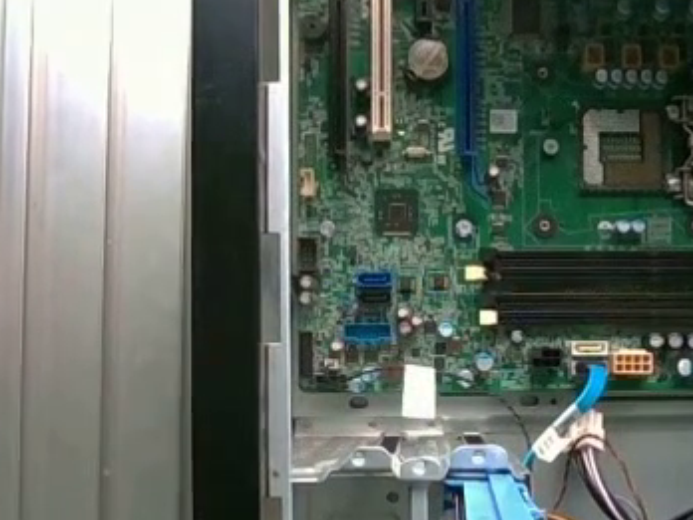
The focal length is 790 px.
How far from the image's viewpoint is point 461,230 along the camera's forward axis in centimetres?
37.7

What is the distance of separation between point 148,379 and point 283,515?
197 mm

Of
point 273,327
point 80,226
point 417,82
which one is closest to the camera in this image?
point 273,327

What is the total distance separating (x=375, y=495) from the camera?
38.2 cm

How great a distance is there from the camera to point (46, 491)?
401 millimetres

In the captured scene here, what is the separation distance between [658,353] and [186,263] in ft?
0.773

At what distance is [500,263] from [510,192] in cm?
3.6

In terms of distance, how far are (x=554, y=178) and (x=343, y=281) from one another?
0.371 feet

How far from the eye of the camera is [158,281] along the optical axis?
0.408 metres

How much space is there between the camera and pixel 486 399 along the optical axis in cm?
37.5

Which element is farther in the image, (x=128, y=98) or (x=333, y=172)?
(x=128, y=98)

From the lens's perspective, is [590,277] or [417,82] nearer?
[590,277]

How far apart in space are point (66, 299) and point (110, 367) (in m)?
0.040

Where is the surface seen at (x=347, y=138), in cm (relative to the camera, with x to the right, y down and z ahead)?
(0.2, -5.7, 38.7)

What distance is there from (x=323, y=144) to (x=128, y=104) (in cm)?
10.5

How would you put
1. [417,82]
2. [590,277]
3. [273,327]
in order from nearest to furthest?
[273,327], [590,277], [417,82]

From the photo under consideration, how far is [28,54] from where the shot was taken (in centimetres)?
43.0

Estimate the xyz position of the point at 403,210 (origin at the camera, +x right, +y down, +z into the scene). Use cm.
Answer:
(2.8, -2.3, 38.1)

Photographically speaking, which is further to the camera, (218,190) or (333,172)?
(333,172)

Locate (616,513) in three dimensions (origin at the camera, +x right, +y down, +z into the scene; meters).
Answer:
(0.121, 0.113, 0.334)

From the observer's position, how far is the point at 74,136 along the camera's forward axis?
42.2 cm

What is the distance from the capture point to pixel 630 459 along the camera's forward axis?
370mm

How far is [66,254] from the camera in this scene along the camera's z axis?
415 millimetres
